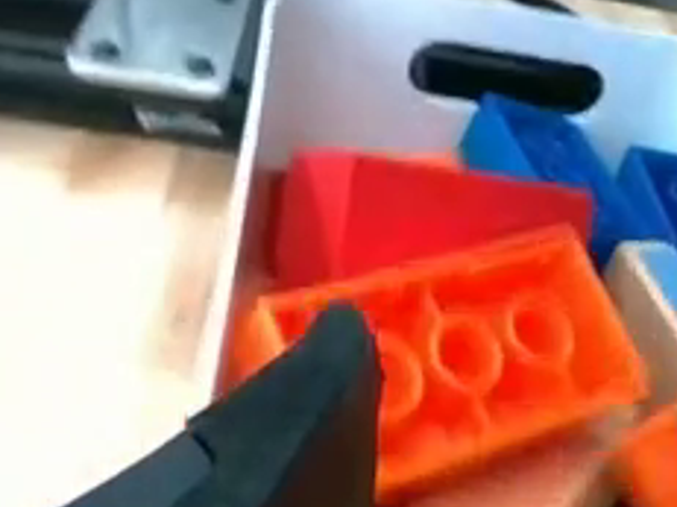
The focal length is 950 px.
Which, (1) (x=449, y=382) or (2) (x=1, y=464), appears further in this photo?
(2) (x=1, y=464)

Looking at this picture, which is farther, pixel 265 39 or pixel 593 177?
pixel 593 177

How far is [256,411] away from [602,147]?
217mm

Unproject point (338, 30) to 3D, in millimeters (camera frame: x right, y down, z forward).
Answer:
(1, -61, 256)

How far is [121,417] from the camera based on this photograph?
235 mm

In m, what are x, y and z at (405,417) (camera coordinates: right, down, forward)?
(0.010, 0.024, 0.141)

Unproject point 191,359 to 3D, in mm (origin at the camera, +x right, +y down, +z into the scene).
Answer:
(-36, 27, 252)

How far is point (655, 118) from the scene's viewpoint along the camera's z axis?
270 mm

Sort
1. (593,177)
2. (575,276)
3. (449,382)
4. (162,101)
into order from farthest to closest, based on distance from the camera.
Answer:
(162,101) > (593,177) > (575,276) > (449,382)

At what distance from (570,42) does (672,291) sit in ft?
0.317

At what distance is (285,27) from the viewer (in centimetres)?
24.2

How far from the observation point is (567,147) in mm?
248

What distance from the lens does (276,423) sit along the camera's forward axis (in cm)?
7.7

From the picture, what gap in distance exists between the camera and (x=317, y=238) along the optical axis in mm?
187

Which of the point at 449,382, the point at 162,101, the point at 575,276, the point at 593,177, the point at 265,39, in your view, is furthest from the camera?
the point at 162,101

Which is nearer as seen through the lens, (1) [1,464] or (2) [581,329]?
(2) [581,329]

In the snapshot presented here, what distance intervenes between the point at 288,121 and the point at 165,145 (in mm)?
76

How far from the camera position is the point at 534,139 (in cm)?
25.0

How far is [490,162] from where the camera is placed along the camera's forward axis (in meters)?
0.254

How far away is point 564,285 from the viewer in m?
0.166

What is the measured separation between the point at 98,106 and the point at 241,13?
0.217ft

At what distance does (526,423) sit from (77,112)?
21.6cm

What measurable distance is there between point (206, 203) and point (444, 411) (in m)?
0.172
